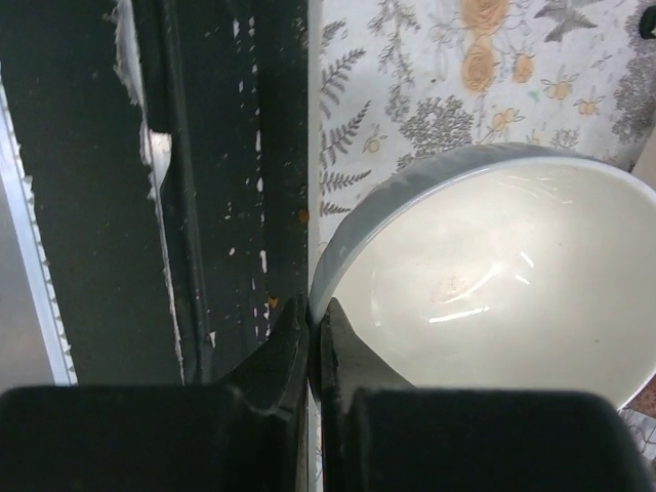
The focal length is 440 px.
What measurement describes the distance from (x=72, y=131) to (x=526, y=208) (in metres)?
0.20

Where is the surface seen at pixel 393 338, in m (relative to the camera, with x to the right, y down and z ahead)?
(0.026, 0.037, 0.178)

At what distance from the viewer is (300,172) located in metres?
0.27

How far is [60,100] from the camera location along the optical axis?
20.5 centimetres

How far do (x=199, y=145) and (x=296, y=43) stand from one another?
0.256 ft

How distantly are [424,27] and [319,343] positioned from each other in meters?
0.24

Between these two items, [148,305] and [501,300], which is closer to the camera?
[501,300]

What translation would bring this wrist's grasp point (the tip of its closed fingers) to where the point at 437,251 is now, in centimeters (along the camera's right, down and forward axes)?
(4.6, -1.8, 2.1)

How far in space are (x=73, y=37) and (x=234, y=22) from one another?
7.6 cm

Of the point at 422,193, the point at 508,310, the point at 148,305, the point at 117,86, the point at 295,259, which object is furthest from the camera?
the point at 295,259

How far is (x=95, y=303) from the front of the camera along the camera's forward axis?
24.1 centimetres

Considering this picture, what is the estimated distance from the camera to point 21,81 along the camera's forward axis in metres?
0.20

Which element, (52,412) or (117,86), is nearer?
(52,412)

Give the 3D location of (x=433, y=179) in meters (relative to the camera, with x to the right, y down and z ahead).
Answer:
(0.028, -0.018, 0.119)

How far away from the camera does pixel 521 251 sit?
0.557ft

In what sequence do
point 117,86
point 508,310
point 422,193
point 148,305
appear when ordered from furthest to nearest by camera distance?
point 148,305 → point 117,86 → point 508,310 → point 422,193

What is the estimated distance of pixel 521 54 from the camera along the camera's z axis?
307 mm

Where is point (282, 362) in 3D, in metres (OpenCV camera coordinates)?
(-0.009, 0.023, 0.088)

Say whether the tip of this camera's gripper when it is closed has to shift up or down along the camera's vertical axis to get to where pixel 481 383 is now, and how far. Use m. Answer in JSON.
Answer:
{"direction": "down", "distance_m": 0.036}

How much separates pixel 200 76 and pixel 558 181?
178 mm

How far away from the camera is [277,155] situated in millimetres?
262

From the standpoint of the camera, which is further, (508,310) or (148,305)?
(148,305)

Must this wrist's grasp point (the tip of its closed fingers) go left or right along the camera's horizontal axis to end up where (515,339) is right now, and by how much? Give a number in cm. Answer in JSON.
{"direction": "right", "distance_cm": 7.9}

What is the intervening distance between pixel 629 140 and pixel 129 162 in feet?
1.29

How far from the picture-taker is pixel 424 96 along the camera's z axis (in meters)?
0.29

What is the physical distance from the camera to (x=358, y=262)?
0.528 feet

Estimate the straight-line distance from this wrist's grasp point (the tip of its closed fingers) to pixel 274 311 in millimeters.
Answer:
150
